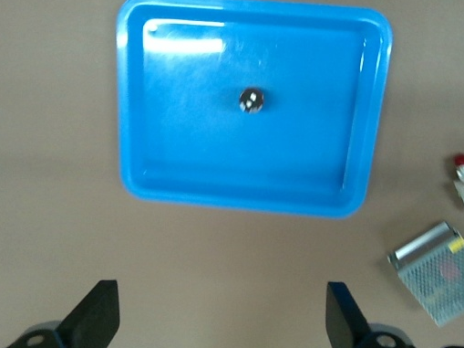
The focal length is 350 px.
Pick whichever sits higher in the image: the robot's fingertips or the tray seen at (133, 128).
The tray seen at (133, 128)
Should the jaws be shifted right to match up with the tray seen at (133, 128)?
Nope
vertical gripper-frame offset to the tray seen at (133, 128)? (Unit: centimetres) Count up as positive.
8.7
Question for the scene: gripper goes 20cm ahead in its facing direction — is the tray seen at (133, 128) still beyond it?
Yep
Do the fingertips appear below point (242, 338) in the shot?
Nope
